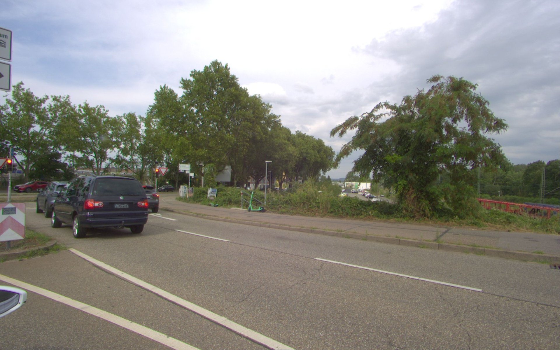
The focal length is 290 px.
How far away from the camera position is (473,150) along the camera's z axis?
10158 mm

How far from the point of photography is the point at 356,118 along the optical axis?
531 inches

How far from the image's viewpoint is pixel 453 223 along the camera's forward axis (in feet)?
35.6

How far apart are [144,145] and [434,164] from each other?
60.8 m

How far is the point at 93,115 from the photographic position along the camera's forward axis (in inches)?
1950

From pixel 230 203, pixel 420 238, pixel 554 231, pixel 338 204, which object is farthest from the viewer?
pixel 230 203

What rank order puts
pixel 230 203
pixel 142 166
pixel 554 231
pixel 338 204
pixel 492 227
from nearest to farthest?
pixel 554 231, pixel 492 227, pixel 338 204, pixel 230 203, pixel 142 166

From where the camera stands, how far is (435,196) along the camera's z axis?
38.1 feet

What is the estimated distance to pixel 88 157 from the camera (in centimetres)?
5435

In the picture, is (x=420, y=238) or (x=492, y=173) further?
(x=492, y=173)

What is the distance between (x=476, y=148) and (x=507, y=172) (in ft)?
4.32

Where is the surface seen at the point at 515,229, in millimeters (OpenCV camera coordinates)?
(7805, 1553, 9503)

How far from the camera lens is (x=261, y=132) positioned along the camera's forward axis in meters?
47.3

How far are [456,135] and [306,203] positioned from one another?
25.0ft

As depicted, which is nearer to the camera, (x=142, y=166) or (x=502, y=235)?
(x=502, y=235)

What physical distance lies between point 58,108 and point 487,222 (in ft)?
175

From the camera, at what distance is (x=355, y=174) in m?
13.8

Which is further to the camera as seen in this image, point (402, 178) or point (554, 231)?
point (402, 178)

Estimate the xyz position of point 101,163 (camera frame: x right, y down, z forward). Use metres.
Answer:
(-34.28, -3.18, 54.80)

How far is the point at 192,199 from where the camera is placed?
25428mm

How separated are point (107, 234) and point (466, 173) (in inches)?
487

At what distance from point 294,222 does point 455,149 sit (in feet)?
21.6

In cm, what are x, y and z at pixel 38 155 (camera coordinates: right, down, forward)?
(-3643, -364, 4309)
